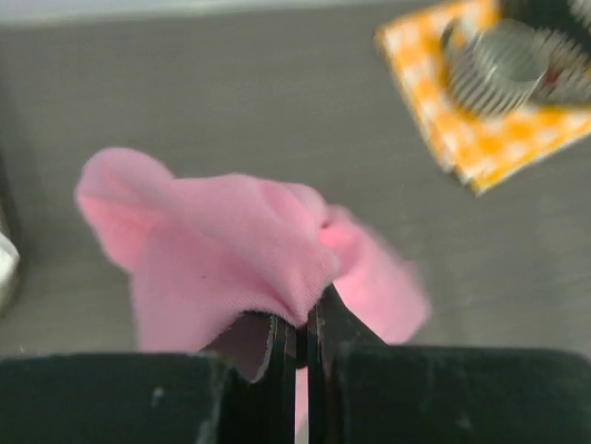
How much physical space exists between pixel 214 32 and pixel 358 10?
193 mm

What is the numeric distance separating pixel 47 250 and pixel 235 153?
0.22 m

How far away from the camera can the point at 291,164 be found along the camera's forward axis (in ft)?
1.68

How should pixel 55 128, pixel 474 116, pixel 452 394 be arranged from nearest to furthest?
1. pixel 452 394
2. pixel 55 128
3. pixel 474 116

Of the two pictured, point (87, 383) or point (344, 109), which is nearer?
point (87, 383)

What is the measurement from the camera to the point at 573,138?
1.838 feet

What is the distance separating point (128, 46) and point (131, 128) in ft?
0.34

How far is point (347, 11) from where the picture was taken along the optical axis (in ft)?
1.87

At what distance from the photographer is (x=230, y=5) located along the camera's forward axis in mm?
551

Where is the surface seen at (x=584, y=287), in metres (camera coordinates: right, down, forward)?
(0.361, 0.082, 0.529)

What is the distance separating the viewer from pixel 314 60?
54.8 centimetres

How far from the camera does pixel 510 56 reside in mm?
505

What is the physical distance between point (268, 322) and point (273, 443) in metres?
0.04

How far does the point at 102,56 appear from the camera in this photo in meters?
0.52

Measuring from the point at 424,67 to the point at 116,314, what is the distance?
46.7 cm

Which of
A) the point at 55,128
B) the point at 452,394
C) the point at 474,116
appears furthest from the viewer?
the point at 474,116

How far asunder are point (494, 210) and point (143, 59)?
0.46 metres

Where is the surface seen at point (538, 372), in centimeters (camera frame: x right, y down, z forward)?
(1.9, 1.2, 3.3)

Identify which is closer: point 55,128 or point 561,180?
point 55,128

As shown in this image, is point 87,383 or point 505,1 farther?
point 505,1

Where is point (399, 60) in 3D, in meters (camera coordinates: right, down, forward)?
(0.132, -0.205, 0.550)

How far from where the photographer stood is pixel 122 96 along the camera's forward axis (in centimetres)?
50.6

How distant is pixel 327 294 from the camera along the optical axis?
0.12m
